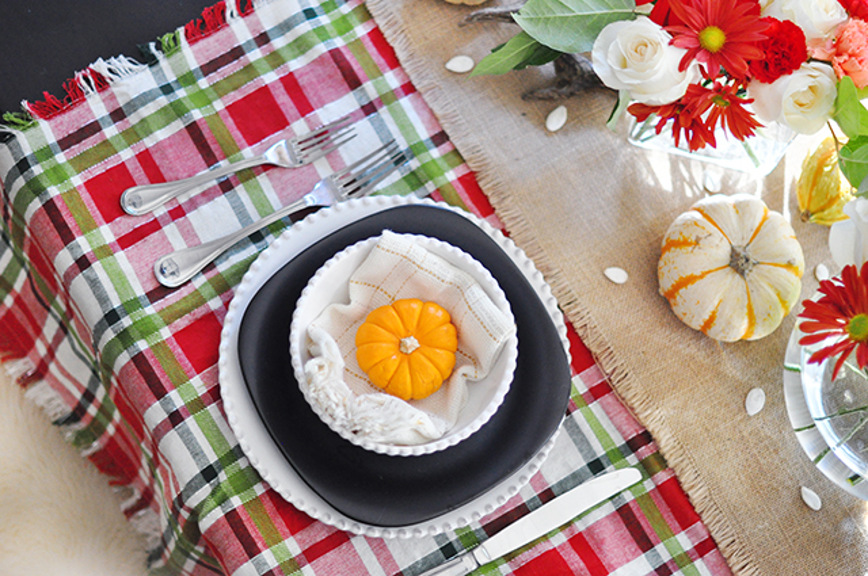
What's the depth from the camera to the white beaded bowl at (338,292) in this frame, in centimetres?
59.6 cm.
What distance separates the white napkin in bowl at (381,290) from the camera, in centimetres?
59.0 cm.
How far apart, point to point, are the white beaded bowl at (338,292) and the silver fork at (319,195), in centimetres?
9.2 cm.
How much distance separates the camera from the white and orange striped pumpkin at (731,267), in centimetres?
63.2 cm.
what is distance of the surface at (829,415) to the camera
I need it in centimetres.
62.2 cm.
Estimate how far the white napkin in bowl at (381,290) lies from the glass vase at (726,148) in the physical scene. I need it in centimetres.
31.1 cm.
